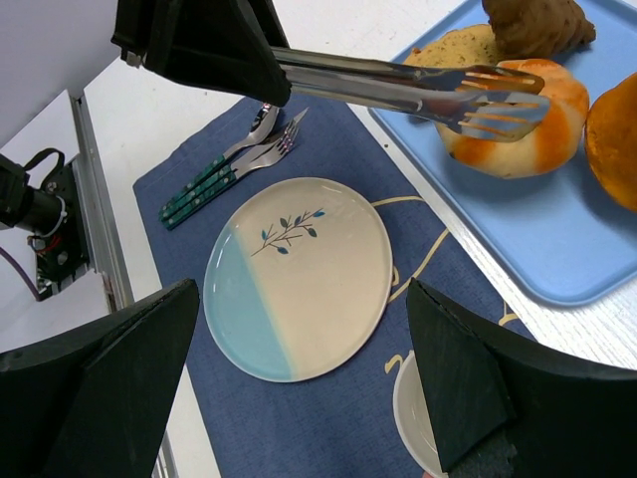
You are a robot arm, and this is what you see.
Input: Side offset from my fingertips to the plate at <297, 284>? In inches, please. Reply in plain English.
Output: The left/right displacement of the plate at <297, 284> relative to the tool tip is 0.6 inches left.
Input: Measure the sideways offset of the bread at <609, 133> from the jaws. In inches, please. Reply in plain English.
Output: The lateral shift required before the jaws line up with the bread at <609, 133> is 7.8 inches right.
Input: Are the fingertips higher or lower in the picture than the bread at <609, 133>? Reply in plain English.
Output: In the picture, the fingertips appear lower than the bread at <609, 133>.
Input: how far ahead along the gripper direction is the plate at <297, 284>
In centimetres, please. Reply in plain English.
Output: The gripper's remaining advance to be level with the plate at <297, 284> is 13.3 centimetres.
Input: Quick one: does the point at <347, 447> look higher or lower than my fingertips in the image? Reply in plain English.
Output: In the image, the point at <347, 447> appears lower than the fingertips.
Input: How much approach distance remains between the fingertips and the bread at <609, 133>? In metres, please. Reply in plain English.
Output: Moving straight along its axis, the tool tip reaches the level of the bread at <609, 133> after 0.137 metres.
